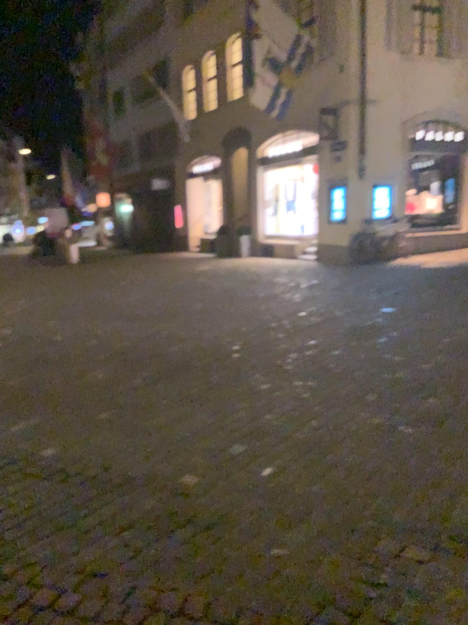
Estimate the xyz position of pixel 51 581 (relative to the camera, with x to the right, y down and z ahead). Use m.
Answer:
(-0.77, 1.17, 2.23)

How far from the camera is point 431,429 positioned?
352cm

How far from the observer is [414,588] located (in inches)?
82.6

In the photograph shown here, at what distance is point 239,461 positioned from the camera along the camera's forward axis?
10.5 ft

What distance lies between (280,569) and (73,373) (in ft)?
10.7

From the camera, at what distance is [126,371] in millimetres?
4984

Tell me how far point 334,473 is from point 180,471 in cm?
89

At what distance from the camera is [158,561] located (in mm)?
2318

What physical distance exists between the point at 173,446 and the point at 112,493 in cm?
60

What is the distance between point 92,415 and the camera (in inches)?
158

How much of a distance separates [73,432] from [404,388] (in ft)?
8.51

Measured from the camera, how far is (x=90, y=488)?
2.96 metres

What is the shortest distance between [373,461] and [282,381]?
150 centimetres

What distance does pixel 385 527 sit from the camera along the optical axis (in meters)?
2.50

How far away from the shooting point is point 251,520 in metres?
2.59

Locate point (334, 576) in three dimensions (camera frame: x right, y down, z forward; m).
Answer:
(0.42, 1.12, 2.19)

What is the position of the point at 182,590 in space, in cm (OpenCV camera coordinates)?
(-20, 115, 213)
